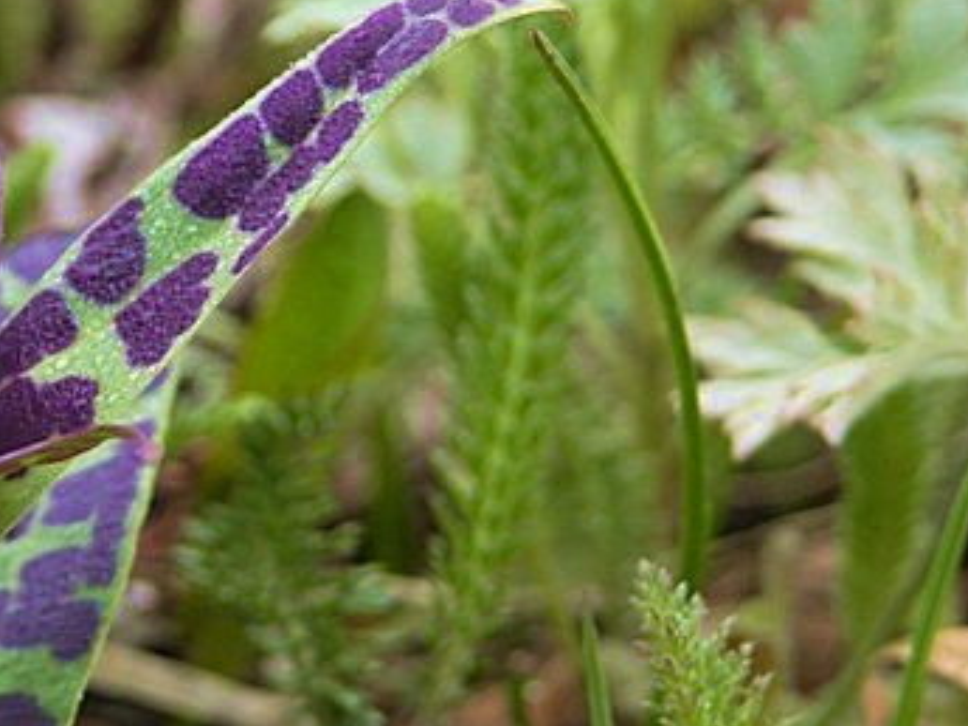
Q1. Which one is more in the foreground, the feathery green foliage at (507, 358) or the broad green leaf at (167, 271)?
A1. Of the feathery green foliage at (507, 358) and the broad green leaf at (167, 271), the lower depth value goes to the broad green leaf.

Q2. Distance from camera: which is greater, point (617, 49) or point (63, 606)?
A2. Measured from the camera, the farther of point (617, 49) and point (63, 606) is point (617, 49).

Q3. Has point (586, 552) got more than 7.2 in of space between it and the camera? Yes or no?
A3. yes

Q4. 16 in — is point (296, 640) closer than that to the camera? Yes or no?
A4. yes

